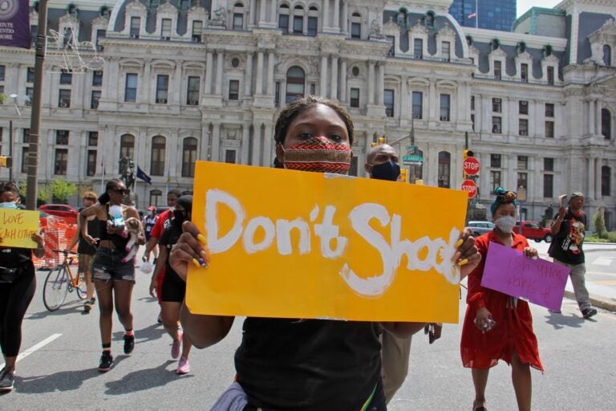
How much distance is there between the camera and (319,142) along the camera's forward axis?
6.06ft

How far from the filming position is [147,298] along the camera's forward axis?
991 cm

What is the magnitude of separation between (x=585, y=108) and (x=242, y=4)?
1627 inches

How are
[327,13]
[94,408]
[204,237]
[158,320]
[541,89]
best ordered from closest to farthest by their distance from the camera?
[204,237], [94,408], [158,320], [327,13], [541,89]

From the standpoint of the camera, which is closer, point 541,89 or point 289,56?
point 289,56

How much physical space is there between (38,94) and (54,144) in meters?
44.3

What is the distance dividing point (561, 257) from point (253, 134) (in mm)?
36961

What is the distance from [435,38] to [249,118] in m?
24.3

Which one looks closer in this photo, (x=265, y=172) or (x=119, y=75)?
(x=265, y=172)

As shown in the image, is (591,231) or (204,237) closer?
(204,237)

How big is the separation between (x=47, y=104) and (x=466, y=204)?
5486 centimetres

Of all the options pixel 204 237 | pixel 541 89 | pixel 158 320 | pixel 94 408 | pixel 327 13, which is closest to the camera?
pixel 204 237

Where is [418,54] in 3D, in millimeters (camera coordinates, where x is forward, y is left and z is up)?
(51031, -12465, 16998)

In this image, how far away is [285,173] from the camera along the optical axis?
5.61 ft

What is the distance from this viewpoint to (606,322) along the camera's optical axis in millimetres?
7953

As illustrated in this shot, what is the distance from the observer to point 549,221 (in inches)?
1809

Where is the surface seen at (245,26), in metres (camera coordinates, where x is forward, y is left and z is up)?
(45.31, 6.24, 17.99)

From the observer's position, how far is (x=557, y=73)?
5569 centimetres

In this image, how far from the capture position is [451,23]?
51.8 meters

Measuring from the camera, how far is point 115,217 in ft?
18.2

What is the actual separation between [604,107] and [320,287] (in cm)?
6418

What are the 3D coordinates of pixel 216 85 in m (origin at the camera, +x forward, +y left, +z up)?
(43.66, 8.80, 11.59)

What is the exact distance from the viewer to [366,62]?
4559cm
